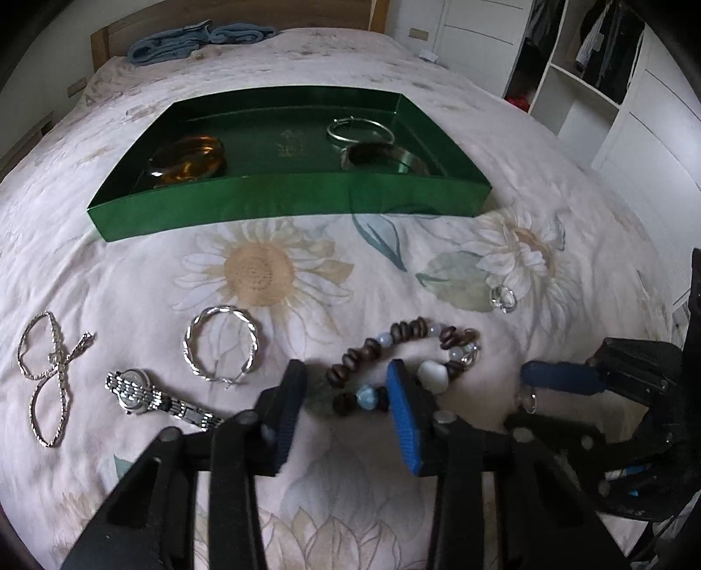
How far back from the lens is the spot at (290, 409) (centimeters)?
8.8

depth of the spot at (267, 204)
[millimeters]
155

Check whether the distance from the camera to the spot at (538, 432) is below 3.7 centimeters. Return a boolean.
false

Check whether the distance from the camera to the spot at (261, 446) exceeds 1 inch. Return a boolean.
true

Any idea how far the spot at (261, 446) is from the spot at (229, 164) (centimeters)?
21.4

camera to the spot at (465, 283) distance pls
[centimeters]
15.1

